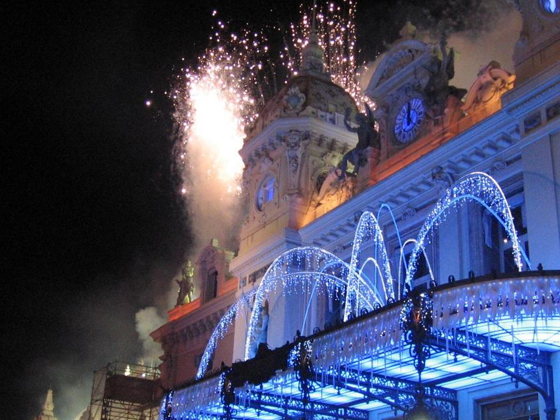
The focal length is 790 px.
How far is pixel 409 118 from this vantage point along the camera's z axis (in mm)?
22998

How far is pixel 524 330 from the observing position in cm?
1440

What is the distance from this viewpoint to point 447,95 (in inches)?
852

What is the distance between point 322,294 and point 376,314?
31.1 ft

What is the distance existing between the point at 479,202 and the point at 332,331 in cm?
586

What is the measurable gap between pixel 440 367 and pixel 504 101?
6382mm

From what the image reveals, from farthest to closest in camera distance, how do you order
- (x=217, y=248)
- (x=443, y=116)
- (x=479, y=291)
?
(x=217, y=248) → (x=443, y=116) → (x=479, y=291)

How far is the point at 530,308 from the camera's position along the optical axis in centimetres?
1308

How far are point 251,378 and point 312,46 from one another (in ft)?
55.9

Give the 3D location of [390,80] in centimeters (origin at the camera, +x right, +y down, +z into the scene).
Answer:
(333, -389, 2374)

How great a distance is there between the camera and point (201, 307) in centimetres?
3312

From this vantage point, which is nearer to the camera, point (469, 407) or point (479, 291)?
point (479, 291)

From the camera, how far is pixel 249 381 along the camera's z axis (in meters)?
18.3

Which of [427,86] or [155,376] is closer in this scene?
[427,86]

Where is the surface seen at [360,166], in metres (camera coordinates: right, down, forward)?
(2.50, -1.36, 24.36)

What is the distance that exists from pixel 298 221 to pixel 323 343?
1048 centimetres

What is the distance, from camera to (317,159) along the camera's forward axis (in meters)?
28.0

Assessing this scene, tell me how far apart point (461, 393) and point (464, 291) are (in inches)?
215

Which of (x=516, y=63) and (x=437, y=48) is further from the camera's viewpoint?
(x=437, y=48)

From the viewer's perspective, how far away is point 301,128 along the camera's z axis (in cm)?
2798

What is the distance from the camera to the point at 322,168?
2785 cm

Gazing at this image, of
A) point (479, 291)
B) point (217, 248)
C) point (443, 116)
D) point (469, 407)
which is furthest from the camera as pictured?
point (217, 248)

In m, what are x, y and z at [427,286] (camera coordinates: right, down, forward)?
(3.88, 2.00, 20.54)
